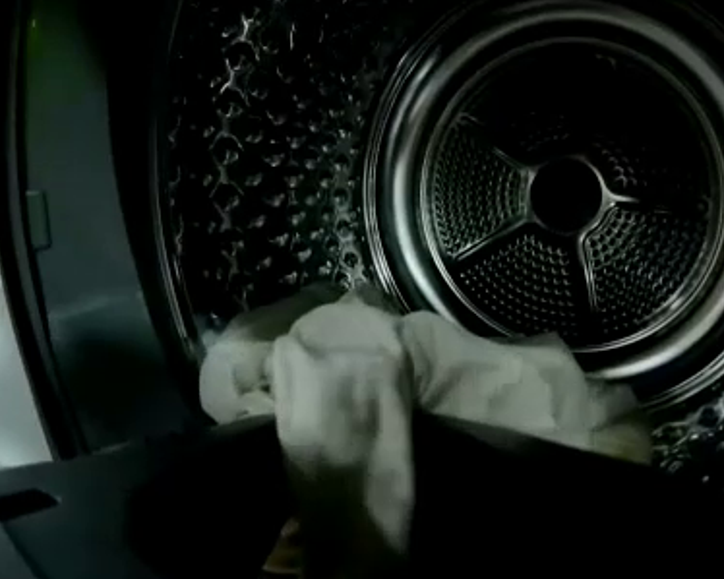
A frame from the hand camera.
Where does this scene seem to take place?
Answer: It looks like the inside of a laundry machine, such as a dryer or washer.
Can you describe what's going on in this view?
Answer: The camera looks into a shiny metal drum with a textured wall and a round, perforated back panel divided by spokes. Pale, crumpled fabric lies in the lower part of the view, with part of it hanging down in front. Dark shapes fill the bottom of the frame.
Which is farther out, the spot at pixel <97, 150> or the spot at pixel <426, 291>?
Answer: The spot at pixel <426, 291>.
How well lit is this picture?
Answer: It is quite dark, with much of the frame in deep shadow and only some highlights on the metal and fabric.
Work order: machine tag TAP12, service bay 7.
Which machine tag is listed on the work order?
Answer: TAP12
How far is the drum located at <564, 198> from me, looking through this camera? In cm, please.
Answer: About 32.2 cm.
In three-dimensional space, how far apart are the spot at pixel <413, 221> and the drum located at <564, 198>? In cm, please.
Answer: About 22.2 cm.
